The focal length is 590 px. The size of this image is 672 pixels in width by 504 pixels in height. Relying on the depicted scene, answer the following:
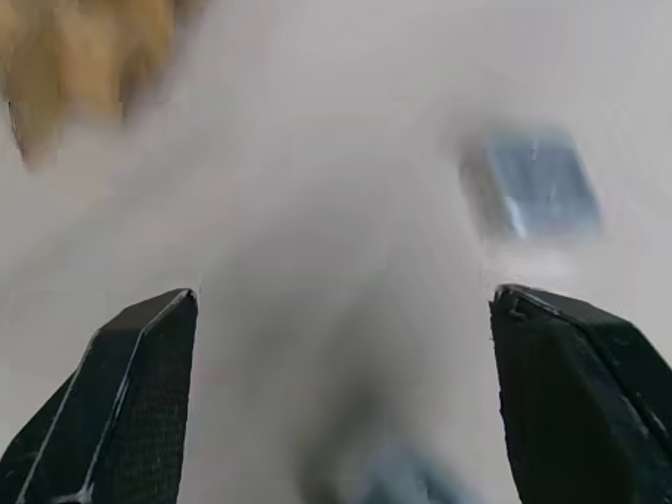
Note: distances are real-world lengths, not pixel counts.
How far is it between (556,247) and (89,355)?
20.0 cm

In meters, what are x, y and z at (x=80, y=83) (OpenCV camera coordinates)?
(-0.079, -0.052, 0.174)

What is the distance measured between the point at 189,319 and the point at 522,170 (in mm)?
161

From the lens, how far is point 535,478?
0.082m

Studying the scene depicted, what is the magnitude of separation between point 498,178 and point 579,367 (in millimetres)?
153

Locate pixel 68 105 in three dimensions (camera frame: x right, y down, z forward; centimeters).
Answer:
(-8.7, -4.8, 18.3)

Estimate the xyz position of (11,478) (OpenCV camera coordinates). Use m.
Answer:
(-0.034, 0.023, 0.057)

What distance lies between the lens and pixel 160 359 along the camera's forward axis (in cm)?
7.7

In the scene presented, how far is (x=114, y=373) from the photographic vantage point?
6.6 centimetres

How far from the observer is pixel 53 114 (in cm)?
18.3

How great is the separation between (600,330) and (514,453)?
1.02 inches

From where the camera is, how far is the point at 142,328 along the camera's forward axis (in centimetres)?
7.3

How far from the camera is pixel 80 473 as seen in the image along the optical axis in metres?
0.056

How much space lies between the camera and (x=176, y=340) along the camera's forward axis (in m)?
0.087

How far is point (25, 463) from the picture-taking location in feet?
0.189

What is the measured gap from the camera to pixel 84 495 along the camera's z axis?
0.054 metres

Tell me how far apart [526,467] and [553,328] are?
22mm
